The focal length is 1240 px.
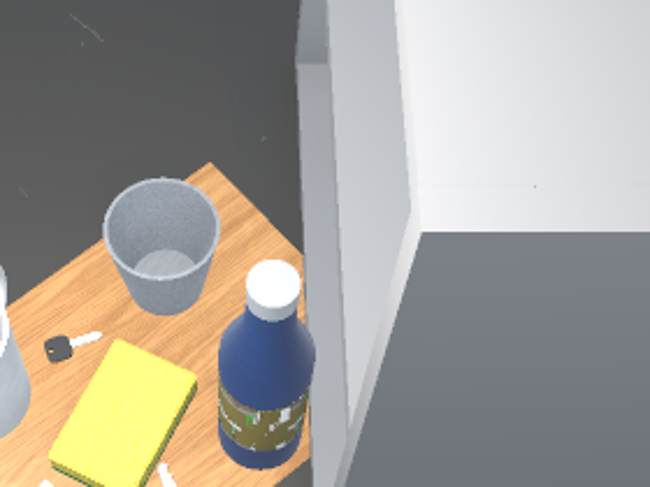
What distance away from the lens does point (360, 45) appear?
29.26 inches

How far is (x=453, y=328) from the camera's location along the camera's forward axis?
1.574 feet

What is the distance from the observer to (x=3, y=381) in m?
0.803

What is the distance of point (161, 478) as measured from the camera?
2.812ft

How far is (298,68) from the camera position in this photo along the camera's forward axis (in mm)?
1021
